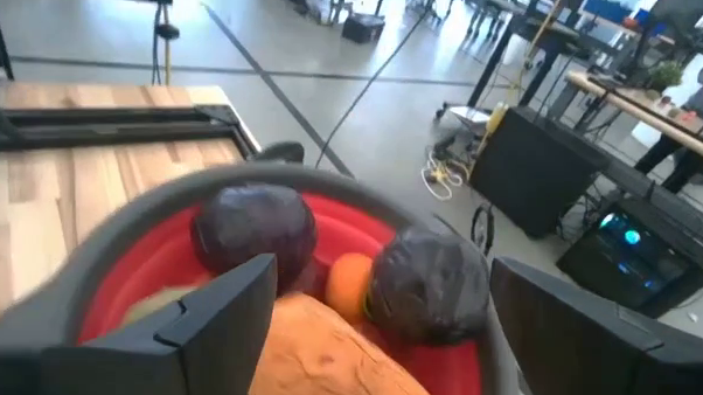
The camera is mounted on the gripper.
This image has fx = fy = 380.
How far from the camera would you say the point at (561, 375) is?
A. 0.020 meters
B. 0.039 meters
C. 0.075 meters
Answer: C.
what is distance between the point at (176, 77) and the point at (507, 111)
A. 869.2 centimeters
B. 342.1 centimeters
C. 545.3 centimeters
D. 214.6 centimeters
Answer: D.
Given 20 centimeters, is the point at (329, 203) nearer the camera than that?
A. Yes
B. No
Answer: B.
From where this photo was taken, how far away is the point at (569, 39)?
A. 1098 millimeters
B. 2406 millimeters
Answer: B.
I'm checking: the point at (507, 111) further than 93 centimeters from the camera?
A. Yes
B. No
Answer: A.
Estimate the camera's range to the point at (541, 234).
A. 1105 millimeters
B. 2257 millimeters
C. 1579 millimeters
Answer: B.
